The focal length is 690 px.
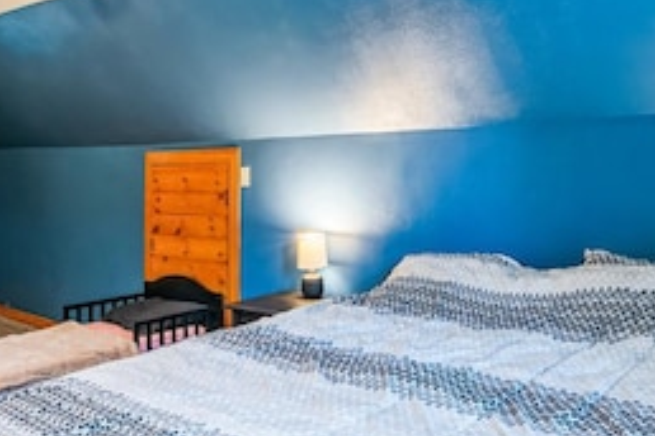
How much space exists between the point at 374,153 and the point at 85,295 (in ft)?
9.25

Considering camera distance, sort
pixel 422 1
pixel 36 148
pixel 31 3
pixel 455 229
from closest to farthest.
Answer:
1. pixel 422 1
2. pixel 455 229
3. pixel 31 3
4. pixel 36 148

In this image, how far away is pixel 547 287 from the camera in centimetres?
272

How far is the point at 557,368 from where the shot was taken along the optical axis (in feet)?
7.00

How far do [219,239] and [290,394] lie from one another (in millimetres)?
2513

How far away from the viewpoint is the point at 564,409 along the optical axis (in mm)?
1797

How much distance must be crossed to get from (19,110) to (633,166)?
4.48 m

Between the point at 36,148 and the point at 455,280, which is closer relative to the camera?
the point at 455,280

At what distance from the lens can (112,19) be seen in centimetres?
388

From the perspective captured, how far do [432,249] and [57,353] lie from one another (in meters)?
1.87

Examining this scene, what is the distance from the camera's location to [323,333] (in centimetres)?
260

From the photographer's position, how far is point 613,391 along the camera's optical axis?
75.8 inches

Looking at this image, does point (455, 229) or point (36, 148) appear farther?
point (36, 148)

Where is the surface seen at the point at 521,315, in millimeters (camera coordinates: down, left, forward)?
(364, -748, 2645)

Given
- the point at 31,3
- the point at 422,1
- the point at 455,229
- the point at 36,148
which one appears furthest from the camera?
the point at 36,148

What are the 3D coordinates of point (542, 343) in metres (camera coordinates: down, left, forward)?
(0.42, -0.74, 2.39)

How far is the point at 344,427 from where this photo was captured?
5.66ft

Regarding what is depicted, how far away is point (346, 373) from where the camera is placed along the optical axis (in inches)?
84.4

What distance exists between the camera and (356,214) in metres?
3.76

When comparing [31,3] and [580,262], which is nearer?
[580,262]

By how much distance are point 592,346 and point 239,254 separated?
2443 millimetres

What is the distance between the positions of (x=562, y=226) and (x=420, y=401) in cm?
150

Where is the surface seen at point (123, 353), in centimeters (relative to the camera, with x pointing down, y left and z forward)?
(66, 101, 356)
